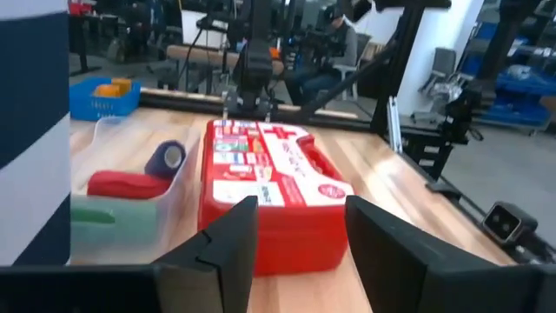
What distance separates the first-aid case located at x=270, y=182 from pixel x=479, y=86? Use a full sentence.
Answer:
The first-aid case located at x=270, y=182 and pixel x=479, y=86 sit about 712 millimeters from each other.
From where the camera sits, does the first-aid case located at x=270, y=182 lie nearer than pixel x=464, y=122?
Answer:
Yes.
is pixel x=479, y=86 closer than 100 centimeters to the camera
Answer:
Yes.
